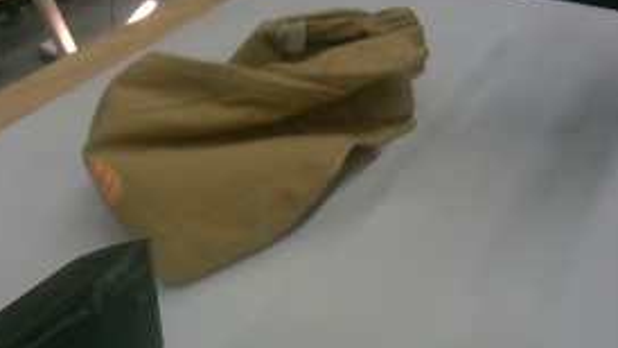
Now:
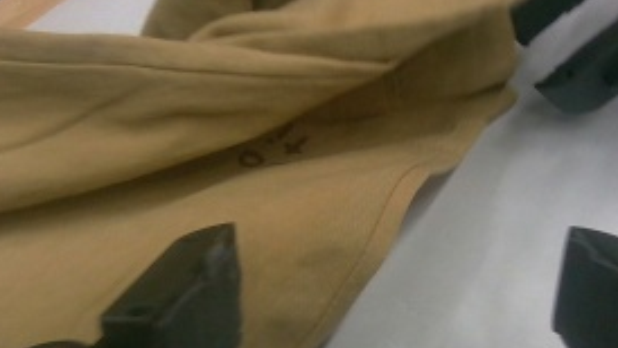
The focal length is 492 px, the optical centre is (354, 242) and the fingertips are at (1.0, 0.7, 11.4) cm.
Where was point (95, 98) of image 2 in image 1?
[214, 90]
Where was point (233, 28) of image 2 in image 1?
[276, 68]
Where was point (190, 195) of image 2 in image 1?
[243, 143]
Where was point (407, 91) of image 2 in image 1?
[357, 112]
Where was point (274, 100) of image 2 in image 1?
[293, 101]
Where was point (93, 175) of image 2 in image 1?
[208, 123]
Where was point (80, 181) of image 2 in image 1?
[202, 125]
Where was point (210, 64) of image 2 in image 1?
[269, 81]
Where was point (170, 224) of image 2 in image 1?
[232, 155]
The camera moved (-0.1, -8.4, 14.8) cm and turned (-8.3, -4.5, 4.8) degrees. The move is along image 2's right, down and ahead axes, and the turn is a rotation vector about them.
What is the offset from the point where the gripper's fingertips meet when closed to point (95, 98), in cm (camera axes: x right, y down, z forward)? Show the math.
In image 1: (214, 90)
Lens distortion: small
Without the rotation = (214, 90) rotated by (8.3, 4.5, -4.8) degrees = (233, 23)
Disparity in x = 233 - 95 = 138 px
Pixels from centre = 233 - 354 = -121 px
Depth = (focal length * move right - pixels from centre * move ahead) / disparity = (492 * (-0.1) - (-121) * 14.8) / 138 = (-49.2 - (-1790.8)) / 138 = 1741.6 / 138 = 12.6 cm
Right of the camera = (x - centre x) * depth / focal length = (95 - 354) * 12.6 / 492 = -6.6 cm
Down from the camera = (y - centre y) * depth / focal length = (98 - 242) * 12.6 / 492 = -3.7 cm
From the fingertips = (right, down, depth) - fingertips = (-6.6, -3.7, 12.6) - (1.0, 0.7, 11.4) = (-7.6, -4.4, 1.2) cm
If I closed now, would that point be between the fingertips? no
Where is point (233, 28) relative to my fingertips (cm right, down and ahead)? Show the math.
In image 1: (276, 68)
Lens distortion: small
Without the rotation = (276, 68) rotated by (8.3, 4.5, -4.8) degrees = (293, -9)
Disparity in x = 293 - 233 = 60 px
Pixels from centre = 293 - 354 = -61 px
Depth = (focal length * move right - pixels from centre * move ahead) / disparity = (492 * (-0.1) - (-61) * 14.8) / 60 = (-49.2 - (-902.8)) / 60 = 853.6 / 60 = 14.2 cm
Right of the camera = (x - centre x) * depth / focal length = (233 - 354) * 14.2 / 492 = -3.5 cm
Down from the camera = (y - centre y) * depth / focal length = (28 - 242) * 14.2 / 492 = -6.2 cm
From the fingertips = (right, down, depth) - fingertips = (-3.5, -6.2, 14.2) - (1.0, 0.7, 11.4) = (-4.5, -6.9, 2.8) cm
If I closed now, would that point be between the fingertips? no
